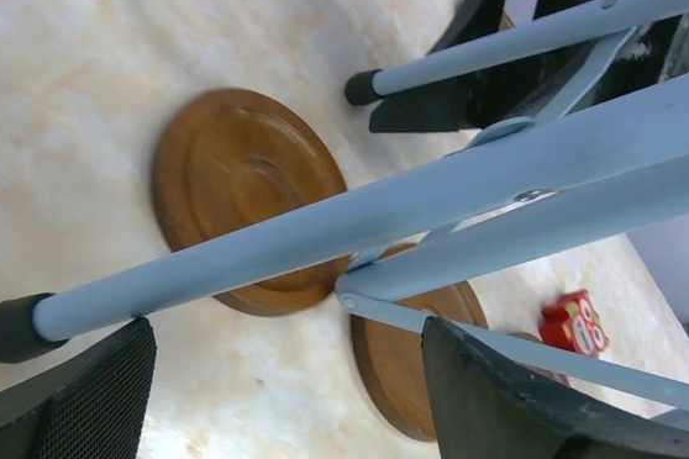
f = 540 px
1. How far does the brown coaster at column 245, row 165 sit to either side of the jaws (centimeters)?
2.0 cm to the left
